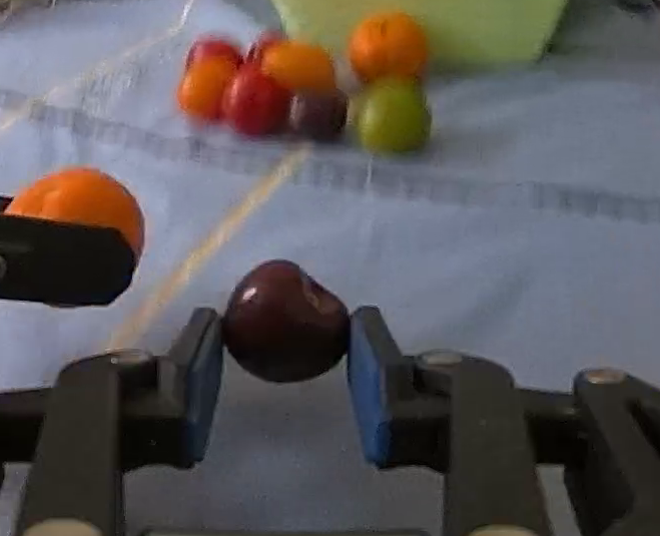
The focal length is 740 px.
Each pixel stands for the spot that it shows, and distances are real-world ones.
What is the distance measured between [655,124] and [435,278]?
0.135 m

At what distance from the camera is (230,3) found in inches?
16.76

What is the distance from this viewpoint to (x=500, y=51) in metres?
0.332

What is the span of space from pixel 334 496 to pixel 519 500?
101 mm

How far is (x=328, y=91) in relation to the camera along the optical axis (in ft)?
0.950

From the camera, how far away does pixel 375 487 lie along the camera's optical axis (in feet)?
0.540

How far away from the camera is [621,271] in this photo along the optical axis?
8.41 inches

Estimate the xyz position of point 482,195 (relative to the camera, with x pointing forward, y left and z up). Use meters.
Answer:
(0.252, -0.052, 0.024)

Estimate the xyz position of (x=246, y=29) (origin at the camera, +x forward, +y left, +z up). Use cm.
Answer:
(39.5, 4.5, 13.1)

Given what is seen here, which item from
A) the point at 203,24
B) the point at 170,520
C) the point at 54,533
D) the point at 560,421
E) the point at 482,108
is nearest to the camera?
the point at 54,533

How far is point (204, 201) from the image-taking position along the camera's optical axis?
10.44 inches

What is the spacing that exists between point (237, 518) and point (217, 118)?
7.60 inches

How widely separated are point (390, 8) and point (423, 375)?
0.264 meters

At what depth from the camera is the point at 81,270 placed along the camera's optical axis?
0.497 feet

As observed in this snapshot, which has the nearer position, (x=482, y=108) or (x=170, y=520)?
(x=170, y=520)

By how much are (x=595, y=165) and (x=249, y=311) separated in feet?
0.577

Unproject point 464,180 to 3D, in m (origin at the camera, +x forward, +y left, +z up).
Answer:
(0.260, -0.048, 0.030)

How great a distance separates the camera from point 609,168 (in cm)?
25.9

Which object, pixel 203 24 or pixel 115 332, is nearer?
pixel 115 332

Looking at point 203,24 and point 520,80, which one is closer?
point 520,80

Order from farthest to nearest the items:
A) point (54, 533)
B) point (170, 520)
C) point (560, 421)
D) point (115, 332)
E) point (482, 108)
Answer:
point (482, 108)
point (115, 332)
point (170, 520)
point (560, 421)
point (54, 533)

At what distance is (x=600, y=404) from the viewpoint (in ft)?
0.280

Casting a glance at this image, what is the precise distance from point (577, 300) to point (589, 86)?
150mm
